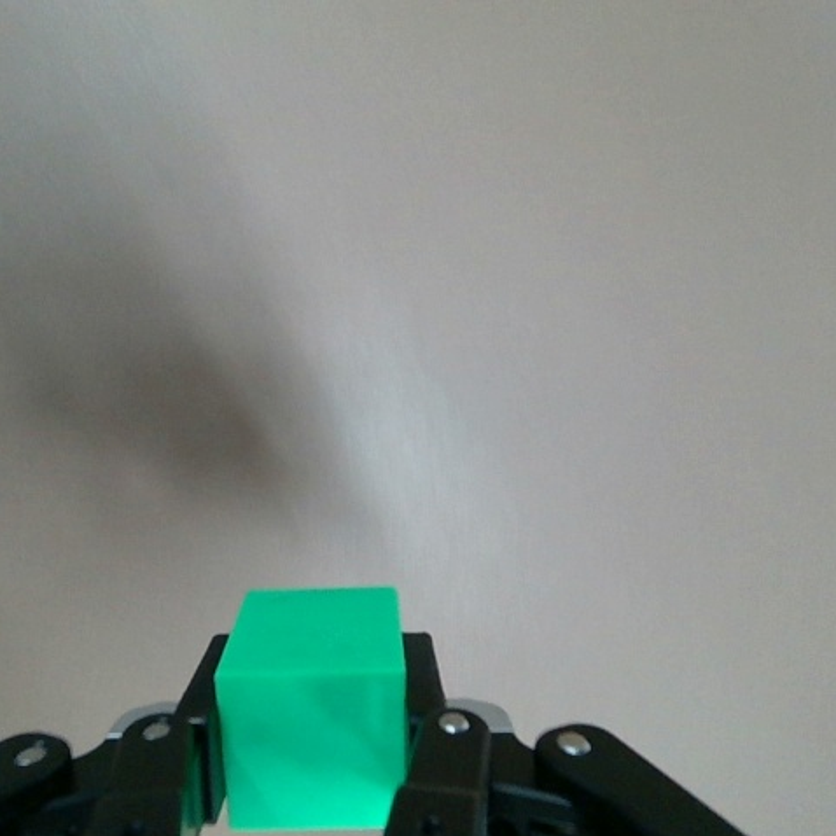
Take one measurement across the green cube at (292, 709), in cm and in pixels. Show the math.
Actual size ~ 3.3 cm
Edge pixels: (219, 711), (405, 706)
Apparent size = sqrt((405 - 219)**2 + (711 - 706)**2) = 186 px
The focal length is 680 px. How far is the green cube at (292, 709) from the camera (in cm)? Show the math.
Depth = focal length * actual size / apparent size = 680 * 3.3 / 186 = 12.1 cm
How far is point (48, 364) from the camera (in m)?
0.255
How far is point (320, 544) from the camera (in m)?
0.272
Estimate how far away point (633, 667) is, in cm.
29.0
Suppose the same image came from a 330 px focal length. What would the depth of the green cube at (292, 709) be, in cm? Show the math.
Depth = focal length * actual size / apparent size = 330 * 3.3 / 186 = 5.9 cm
